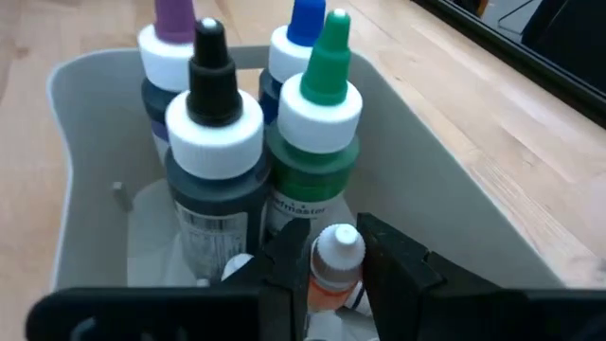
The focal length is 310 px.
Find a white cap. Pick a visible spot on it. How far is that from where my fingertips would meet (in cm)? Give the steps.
Where the fingertips would meet: at (334, 224), depth ≈ 10.9 cm
White cap: at (316, 126), depth ≈ 9.6 cm
Ahead = object depth − fingertip depth = 9.6 − 10.9 = -1.3 cm
Right of the fingertips ≈ -0.7 cm
Down from the fingertips ≈ -3.3 cm
Straight-line distance = √(ahead² + right² + down²) = √((-1.3)² + (-0.7)² + (-3.3)²) = 3.6 cm
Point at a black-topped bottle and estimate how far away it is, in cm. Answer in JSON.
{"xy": [218, 167], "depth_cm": 8.7}
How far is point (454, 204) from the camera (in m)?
0.118
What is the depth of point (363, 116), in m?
0.168
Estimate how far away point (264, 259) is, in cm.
7.1
